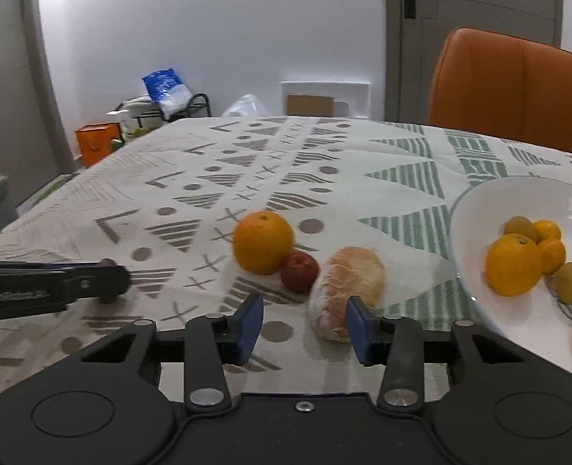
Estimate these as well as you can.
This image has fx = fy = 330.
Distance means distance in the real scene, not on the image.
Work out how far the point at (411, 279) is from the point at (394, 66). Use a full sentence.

The segment joining the point at (411, 279) and the point at (394, 66) has a length of 150.6 cm.

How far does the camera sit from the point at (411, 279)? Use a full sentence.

The distance between the lens and the point at (411, 279) is 19.4 cm.

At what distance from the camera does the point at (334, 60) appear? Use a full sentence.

Seen from the camera, the point at (334, 60) lies at a depth of 147.0 cm.

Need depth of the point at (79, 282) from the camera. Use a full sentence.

Looking through the camera, the point at (79, 282) is about 14.7 cm away.

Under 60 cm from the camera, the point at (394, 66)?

No

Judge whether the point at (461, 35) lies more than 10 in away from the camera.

Yes

